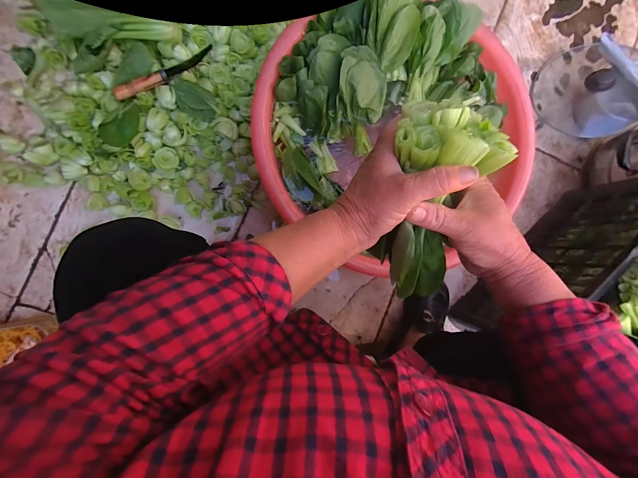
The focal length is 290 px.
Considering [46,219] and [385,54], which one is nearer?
[385,54]

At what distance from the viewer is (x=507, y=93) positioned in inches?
22.28

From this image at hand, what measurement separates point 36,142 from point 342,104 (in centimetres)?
58.8

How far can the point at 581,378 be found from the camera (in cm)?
22.2

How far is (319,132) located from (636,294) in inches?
22.29

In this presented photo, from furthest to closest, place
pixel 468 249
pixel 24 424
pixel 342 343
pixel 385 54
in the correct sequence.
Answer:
pixel 385 54, pixel 342 343, pixel 468 249, pixel 24 424

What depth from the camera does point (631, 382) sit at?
21.0 centimetres

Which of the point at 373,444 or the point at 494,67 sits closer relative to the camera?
the point at 373,444

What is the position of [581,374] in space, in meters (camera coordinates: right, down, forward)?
(0.204, 0.106, 0.222)

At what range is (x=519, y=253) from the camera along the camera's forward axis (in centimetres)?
25.3

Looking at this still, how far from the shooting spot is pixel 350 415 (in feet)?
0.49

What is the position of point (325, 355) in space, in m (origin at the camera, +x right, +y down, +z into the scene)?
(0.007, 0.112, 0.275)

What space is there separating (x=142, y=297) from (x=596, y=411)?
33.5cm

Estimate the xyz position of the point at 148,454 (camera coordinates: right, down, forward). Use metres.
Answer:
(-0.076, 0.096, 0.128)

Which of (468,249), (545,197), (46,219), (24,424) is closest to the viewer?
(24,424)

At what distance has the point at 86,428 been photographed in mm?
137

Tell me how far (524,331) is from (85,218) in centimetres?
74.3

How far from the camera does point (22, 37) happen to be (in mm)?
559

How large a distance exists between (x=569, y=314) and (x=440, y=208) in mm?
133

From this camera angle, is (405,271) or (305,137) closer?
(405,271)

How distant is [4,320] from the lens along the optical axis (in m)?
0.55

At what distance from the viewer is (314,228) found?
23.9cm

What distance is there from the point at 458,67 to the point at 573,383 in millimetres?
562
